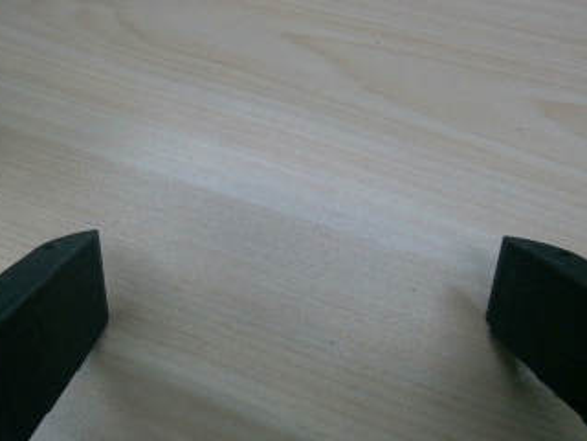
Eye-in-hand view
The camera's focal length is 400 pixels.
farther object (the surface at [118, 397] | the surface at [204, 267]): the surface at [204, 267]
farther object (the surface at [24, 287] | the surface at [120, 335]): the surface at [120, 335]
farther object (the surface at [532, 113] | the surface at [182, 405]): the surface at [532, 113]
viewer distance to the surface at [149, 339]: 0.123 m
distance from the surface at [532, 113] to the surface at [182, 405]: 0.178 m
